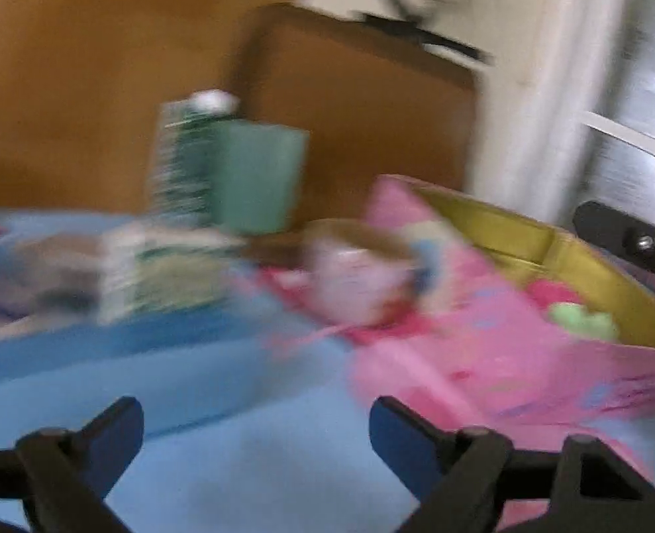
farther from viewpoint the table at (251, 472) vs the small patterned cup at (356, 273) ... The small patterned cup
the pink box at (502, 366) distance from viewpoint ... 0.307 metres
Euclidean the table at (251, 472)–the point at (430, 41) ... 0.550 metres
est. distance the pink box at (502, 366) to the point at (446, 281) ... 0.091 metres
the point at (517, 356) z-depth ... 0.296 metres
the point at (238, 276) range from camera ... 0.381 metres
